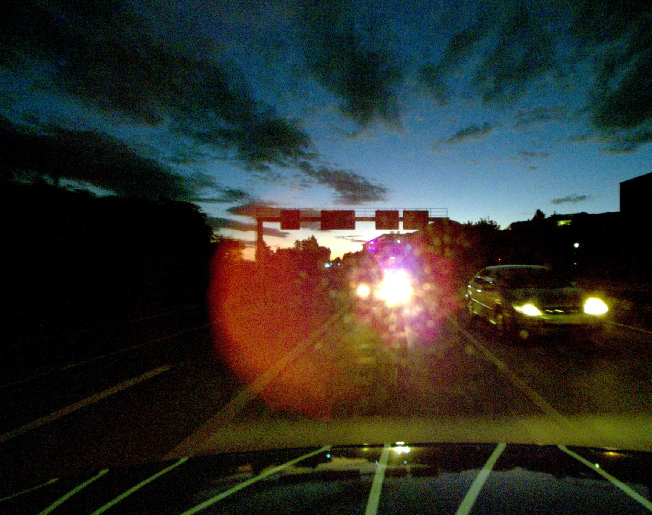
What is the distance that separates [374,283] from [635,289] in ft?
26.4

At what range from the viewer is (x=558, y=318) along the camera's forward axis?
5293 mm

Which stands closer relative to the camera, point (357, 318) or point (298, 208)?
point (357, 318)

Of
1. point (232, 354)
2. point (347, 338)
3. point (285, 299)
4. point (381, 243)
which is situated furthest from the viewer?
point (381, 243)

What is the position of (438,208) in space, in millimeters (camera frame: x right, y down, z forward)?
(12867, -5635, 37538)

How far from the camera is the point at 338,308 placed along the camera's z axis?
13.9m

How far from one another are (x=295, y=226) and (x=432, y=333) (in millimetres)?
34145

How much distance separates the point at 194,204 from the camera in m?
31.5

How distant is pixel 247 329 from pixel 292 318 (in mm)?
2174

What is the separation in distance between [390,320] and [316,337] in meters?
2.91

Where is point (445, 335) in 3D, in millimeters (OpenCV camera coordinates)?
(2736, 1800, 7395)

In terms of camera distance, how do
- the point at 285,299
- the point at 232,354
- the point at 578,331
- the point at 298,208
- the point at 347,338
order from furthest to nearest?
the point at 298,208, the point at 285,299, the point at 347,338, the point at 232,354, the point at 578,331

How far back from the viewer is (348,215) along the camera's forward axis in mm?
39222

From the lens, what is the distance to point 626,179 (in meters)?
51.5

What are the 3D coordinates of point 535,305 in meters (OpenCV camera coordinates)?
(3.81, 0.86, 5.61)

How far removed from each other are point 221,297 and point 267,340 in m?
16.9

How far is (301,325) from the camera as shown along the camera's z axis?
33.9 feet

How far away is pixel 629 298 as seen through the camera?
801 centimetres

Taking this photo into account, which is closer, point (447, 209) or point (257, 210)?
point (447, 209)

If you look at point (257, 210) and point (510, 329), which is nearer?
point (510, 329)

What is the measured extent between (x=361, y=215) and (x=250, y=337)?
3125 centimetres

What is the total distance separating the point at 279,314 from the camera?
43.9 feet

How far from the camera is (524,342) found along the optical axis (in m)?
6.20
